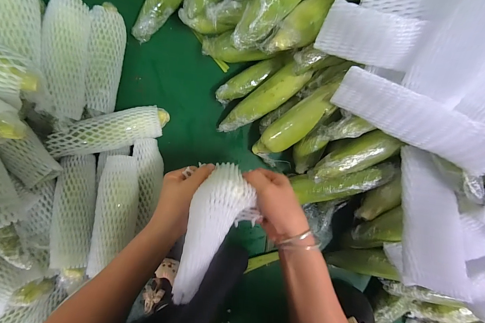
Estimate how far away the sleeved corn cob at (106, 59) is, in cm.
46.2
